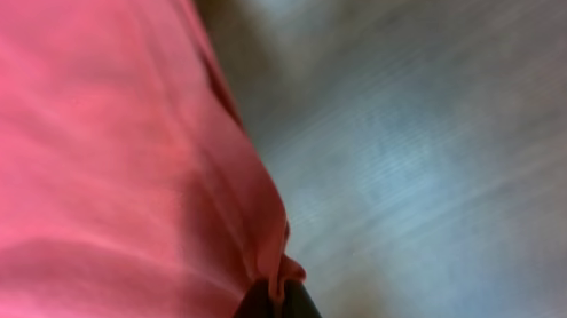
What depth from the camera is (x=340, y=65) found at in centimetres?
18.5

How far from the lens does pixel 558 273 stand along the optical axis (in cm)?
25.1

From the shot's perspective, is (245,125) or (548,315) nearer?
(245,125)

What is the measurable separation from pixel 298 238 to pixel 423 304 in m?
0.112

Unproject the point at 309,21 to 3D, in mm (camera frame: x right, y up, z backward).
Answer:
(12, 65, -175)

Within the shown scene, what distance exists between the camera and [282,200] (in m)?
0.206

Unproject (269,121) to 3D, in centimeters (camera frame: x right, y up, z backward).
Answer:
(-0.8, 2.0, -20.2)

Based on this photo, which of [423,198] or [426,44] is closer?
[426,44]

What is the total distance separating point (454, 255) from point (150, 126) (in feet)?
0.678

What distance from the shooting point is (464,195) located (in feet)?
0.728

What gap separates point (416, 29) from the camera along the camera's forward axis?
176 millimetres

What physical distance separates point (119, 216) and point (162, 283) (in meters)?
0.052

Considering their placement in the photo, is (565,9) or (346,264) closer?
(565,9)

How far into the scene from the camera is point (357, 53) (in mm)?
182

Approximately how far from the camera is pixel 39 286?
0.239 meters

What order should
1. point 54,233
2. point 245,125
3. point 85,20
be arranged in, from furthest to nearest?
point 54,233 > point 245,125 > point 85,20

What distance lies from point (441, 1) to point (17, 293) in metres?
0.307

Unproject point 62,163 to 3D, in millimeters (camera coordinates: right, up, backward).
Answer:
(-122, -2, -202)

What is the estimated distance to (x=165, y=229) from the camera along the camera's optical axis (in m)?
0.216

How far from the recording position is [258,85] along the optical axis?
0.192 metres

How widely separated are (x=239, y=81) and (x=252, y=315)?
139mm

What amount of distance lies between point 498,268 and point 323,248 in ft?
0.392

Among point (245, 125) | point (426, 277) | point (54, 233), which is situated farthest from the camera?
point (426, 277)
